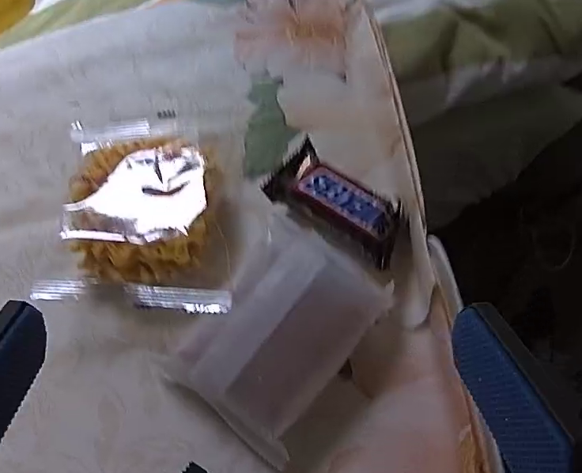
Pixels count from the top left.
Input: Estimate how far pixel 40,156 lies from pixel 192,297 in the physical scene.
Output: 14.2 cm
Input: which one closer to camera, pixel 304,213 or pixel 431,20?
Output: Pixel 304,213
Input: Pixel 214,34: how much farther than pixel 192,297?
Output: 5.4 cm
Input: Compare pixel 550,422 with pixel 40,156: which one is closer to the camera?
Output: Pixel 550,422
